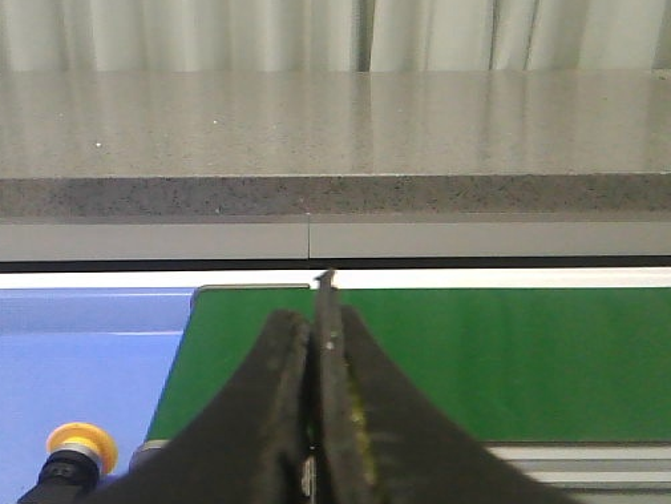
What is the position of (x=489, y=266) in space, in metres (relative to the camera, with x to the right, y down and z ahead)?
(0.147, 0.013, 0.631)

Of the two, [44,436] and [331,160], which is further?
[331,160]

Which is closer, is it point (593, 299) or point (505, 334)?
point (505, 334)

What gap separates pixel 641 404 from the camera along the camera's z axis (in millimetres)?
336

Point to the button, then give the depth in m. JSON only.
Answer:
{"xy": [71, 463], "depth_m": 0.349}

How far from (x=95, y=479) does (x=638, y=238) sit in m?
0.507

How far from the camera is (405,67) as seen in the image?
1123 millimetres

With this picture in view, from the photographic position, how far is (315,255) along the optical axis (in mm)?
624

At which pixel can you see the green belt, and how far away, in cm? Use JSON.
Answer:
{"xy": [522, 349], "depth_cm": 38.2}

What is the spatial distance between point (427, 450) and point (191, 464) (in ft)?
0.083

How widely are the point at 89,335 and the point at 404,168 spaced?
0.307 m

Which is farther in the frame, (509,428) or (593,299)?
(593,299)

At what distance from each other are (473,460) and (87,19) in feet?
3.857

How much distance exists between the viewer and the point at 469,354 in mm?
376

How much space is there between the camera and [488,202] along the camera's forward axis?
0.599 m

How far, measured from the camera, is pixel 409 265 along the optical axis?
630mm

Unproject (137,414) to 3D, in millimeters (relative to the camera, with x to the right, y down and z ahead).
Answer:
(-128, 104, 428)

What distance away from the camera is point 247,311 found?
41.7 cm

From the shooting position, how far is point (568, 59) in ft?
3.728
